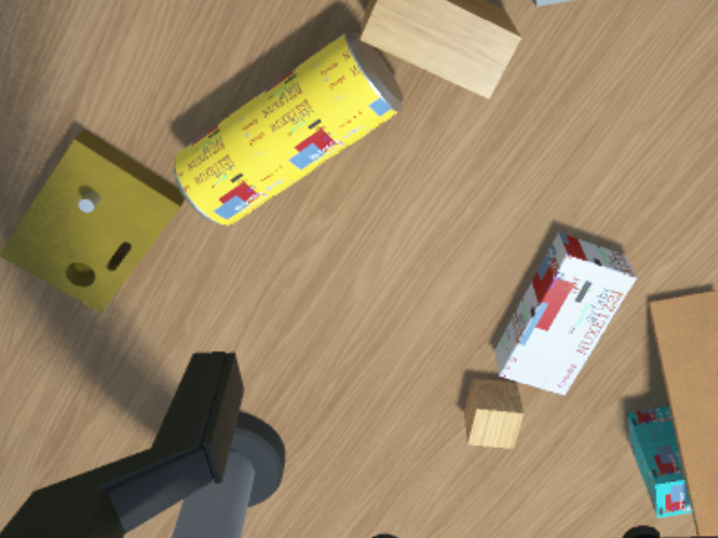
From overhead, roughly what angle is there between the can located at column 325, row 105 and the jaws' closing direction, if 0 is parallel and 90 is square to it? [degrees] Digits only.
33

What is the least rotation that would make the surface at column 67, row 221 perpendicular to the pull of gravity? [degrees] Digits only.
0

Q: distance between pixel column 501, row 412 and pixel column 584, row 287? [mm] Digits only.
115

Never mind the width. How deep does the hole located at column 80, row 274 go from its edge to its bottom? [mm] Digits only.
14

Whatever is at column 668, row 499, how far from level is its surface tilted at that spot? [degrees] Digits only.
0

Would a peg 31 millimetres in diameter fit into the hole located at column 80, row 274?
Nope.

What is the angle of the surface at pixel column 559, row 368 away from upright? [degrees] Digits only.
90

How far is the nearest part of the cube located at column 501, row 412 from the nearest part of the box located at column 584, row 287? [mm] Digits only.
22

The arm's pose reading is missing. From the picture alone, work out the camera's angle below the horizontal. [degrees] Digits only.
59

